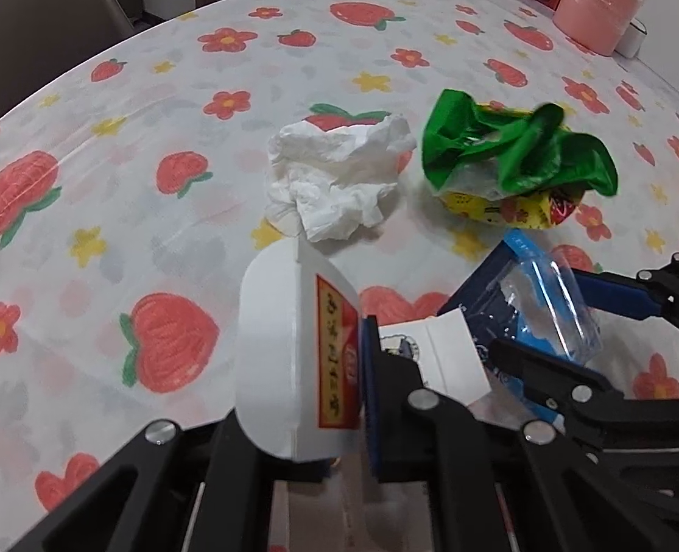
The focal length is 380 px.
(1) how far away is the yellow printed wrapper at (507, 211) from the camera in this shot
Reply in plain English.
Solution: I'd say 7 inches.
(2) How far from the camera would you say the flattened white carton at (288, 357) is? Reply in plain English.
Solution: I'd estimate 3 inches.
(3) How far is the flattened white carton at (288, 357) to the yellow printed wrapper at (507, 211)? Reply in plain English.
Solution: It comes to 6 inches.
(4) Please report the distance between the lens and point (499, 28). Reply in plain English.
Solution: The depth is 15 inches.
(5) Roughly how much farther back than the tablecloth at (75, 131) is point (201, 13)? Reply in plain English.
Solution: Point (201, 13) sits 4 inches further back.
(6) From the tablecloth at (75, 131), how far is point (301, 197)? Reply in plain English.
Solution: Best guess: 8 inches.
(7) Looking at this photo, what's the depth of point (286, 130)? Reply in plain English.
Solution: It's roughly 7 inches from the lens.
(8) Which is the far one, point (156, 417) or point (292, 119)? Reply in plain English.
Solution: That's point (292, 119).
